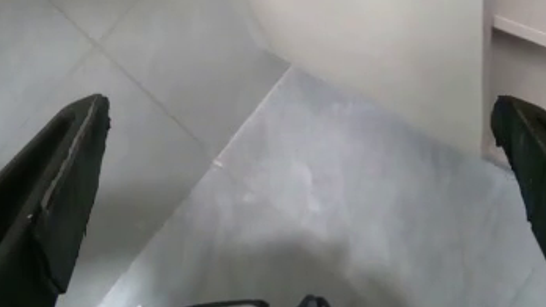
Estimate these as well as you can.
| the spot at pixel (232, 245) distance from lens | 912 mm. |
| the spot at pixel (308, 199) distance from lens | 886 mm. |
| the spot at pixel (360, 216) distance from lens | 844 mm. |
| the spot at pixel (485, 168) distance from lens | 813 mm. |
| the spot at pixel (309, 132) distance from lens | 928 mm. |
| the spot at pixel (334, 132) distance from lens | 911 mm. |
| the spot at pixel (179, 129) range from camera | 874 mm. |
